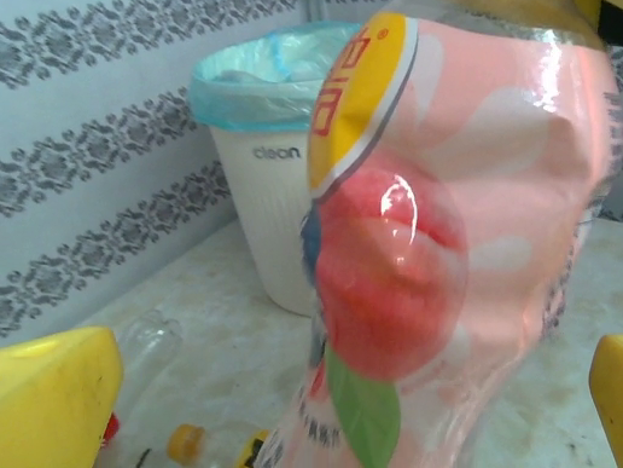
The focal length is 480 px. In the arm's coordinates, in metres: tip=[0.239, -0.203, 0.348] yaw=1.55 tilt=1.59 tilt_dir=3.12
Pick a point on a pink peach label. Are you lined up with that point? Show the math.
Pink peach label: pixel (456, 227)
Spot straight below the gripper: (355, 355)
Offset right in the image ≈ 0.021 m
Offset up in the image ≈ 0.002 m
Image right, in the arm's axes = (cos(yaw), sin(yaw)) = (cos(1.55), sin(1.55)) = (0.021, 1.000)
Image up, in the arm's axes = (-sin(yaw), cos(yaw)) = (-1.000, 0.021)
Move = offset right × image right + offset up × image up = 0.021 × (0.021, 1.000) + 0.002 × (-1.000, 0.021) = (-0.002, 0.021) m
New position = tip + move = (0.239, -0.203) + (-0.002, 0.021) = (0.237, -0.182) m
Length of the move = √((-0.002)² + 0.021²) = 0.021 m
Lined up (within 0.02 m)? 0.021 ≥ 0.02, so no
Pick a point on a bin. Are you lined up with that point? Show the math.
Bin: pixel (265, 191)
Spot straight below the gripper: (355, 355)
Offset right in the image ≈ -0.109 m
Offset up in the image ≈ 0.373 m
Image right, in the arm's axes = (cos(yaw), sin(yaw)) = (cos(1.55), sin(1.55)) = (0.021, 1.000)
Image up, in the arm's axes = (-sin(yaw), cos(yaw)) = (-1.000, 0.021)
Move = offset right × image right + offset up × image up = -0.109 × (0.021, 1.000) + 0.373 × (-1.000, 0.021) = (-0.375, -0.101) m
New position = tip + move = (0.239, -0.203) + (-0.375, -0.101) = (-0.136, -0.304) m
Length of the move = √((-0.375)² + (-0.101)²) = 0.388 m
Lined up (within 0.02 m)? 0.388 ≥ 0.02, so no
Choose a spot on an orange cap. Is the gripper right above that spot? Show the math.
Orange cap: pixel (185, 443)
Spot straight below the gripper: (355, 355)
Offset right in the image ≈ -0.177 m
Offset up in the image ≈ 0.199 m (measured in the arm's xy plane; from this camera angle, the point appears below the landing spot)
Image right, in the arm's axes = (cos(yaw), sin(yaw)) = (cos(1.55), sin(1.55)) = (0.021, 1.000)
Image up, in the arm's axes = (-sin(yaw), cos(yaw)) = (-1.000, 0.021)
Move = offset right × image right + offset up × image up = -0.177 × (0.021, 1.000) + 0.199 × (-1.000, 0.021) = (-0.203, -0.173) m
New position = tip + move = (0.239, -0.203) + (-0.203, -0.173) = (0.036, -0.376) m
Length of the move = √((-0.203)² + (-0.173)²) = 0.267 m
Lined up (within 0.02 m)? 0.267 ≥ 0.02, so no
